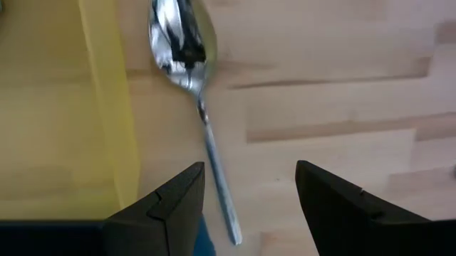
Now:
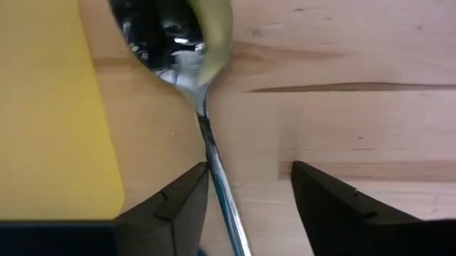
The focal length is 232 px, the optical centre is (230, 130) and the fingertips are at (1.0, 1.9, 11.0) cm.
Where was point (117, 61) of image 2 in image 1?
[143, 72]
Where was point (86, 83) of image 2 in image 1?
[121, 87]
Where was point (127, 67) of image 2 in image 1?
[150, 76]
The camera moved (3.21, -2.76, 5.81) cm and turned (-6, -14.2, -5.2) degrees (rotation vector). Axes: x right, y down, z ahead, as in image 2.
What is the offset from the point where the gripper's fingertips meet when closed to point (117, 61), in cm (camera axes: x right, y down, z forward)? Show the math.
Same point in image 1: (143, 72)
Lens distortion: small
Without the rotation = (143, 72) rotated by (6, 14.2, 5.2) degrees = (209, 44)
Disparity in x = 209 - 117 = 92 px
Pixels from centre = 209 - 230 = -21 px
Depth = (focal length * move right - pixels from centre * move ahead) / disparity = (232 * 3.21 - (-21) * 5.81) / 92 = (744.72 - (-122.01)) / 92 = 866.73 / 92 = 9.4 cm
Right of the camera = (x - centre x) * depth / focal length = (117 - 230) * 9.4 / 232 = -4.6 cm
Down from the camera = (y - centre y) * depth / focal length = (61 - 130) * 9.4 / 232 = -2.8 cm
From the fingertips = (right, down, depth) - fingertips = (-4.6, -2.8, 9.4) - (1.0, 1.9, 11.0) = (-5.6, -4.7, -1.6) cm
Would closing now pinch that exact spot? no
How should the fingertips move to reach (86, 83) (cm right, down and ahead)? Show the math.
Same point in image 1: (121, 87)
Lens distortion: small
Without the rotation = (121, 87) rotated by (6, 14.2, 5.2) degrees = (188, 59)
Disparity in x = 188 - 86 = 102 px
Pixels from centre = 188 - 230 = -42 px
Depth = (focal length * move right - pixels from centre * move ahead) / disparity = (232 * 3.21 - (-42) * 5.81) / 102 = (744.72 - (-244.02)) / 102 = 988.74 / 102 = 9.7 cm
Right of the camera = (x - centre x) * depth / focal length = (86 - 230) * 9.7 / 232 = -6.0 cm
Down from the camera = (y - centre y) * depth / focal length = (83 - 130) * 9.7 / 232 = -2.0 cm
From the fingertips = (right, down, depth) - fingertips = (-6.0, -2.0, 9.7) - (1.0, 1.9, 11.0) = (-7.0, -3.9, -1.3) cm
Would closing now pinch that exact spot? no
